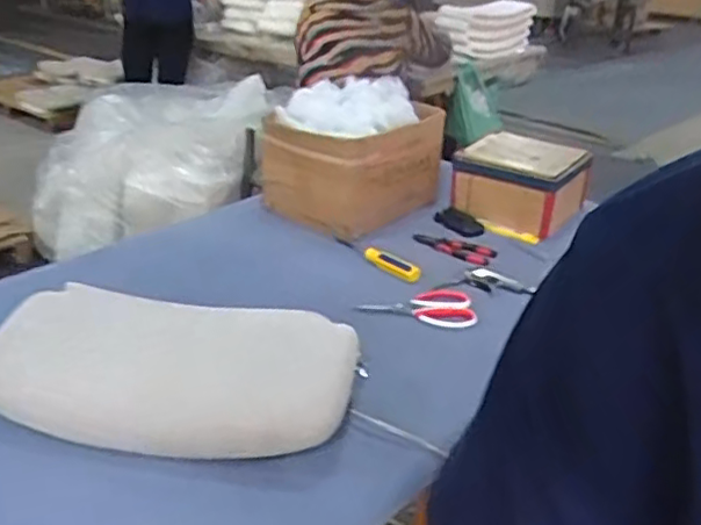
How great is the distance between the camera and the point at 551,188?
1314 millimetres

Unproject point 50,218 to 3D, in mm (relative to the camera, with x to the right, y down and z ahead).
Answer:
(-1149, -167, 2750)

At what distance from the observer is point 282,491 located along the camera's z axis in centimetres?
76.4

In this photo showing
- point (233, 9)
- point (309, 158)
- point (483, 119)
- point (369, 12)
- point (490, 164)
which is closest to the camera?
point (309, 158)

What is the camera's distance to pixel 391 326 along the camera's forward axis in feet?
3.507

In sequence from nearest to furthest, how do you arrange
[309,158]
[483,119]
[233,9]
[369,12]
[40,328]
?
[40,328] < [309,158] < [369,12] < [233,9] < [483,119]

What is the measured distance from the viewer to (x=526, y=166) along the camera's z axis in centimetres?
139.4

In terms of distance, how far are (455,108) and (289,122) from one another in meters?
1.427

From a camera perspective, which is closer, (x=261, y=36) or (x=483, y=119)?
(x=261, y=36)

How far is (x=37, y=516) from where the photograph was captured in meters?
0.713

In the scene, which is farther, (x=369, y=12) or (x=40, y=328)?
(x=369, y=12)

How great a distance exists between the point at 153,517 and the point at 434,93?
81.83 inches

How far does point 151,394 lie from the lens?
84.8 cm

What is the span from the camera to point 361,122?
1.314 meters

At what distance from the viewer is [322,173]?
1266 millimetres

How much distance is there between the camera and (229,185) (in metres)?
2.558

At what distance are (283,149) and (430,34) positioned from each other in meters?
1.383

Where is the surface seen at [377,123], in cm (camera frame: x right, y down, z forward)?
(5.0, -25.4, 131.8)

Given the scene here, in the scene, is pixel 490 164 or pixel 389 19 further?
pixel 389 19

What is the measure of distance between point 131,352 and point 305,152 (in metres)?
0.520

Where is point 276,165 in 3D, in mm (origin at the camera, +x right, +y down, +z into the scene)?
(-133, -174, 1292)

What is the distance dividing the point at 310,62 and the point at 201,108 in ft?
1.857

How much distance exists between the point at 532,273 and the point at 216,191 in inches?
61.03
